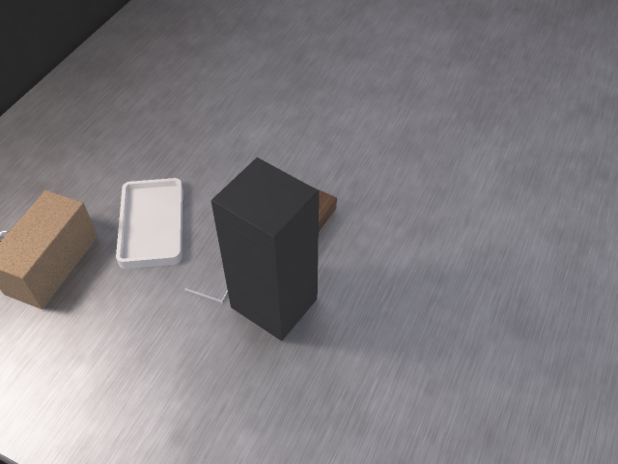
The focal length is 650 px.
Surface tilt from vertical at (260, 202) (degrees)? About 90 degrees.
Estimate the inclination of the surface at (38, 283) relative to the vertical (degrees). About 0 degrees.
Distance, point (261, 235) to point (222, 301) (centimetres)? About 19.4 cm.
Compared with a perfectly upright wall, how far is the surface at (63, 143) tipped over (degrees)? About 90 degrees.
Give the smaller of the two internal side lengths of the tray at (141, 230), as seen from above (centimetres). About 6.7 cm.
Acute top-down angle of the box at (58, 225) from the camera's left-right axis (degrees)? About 68 degrees.
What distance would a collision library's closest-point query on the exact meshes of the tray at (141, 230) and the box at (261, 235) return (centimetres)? About 9.2 cm.
